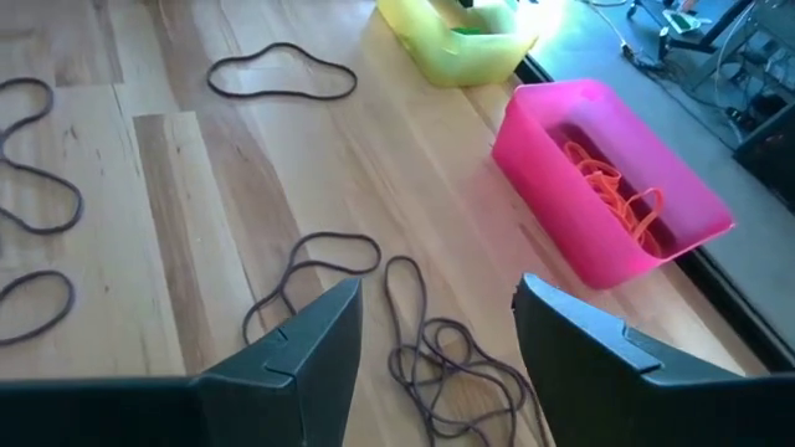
What's the distance from the claw tips to the yellow basket @ (467, 44)?
34.1 centimetres
What's the distance from the claw tips to the pink basket @ (559, 112)?
35.9 centimetres
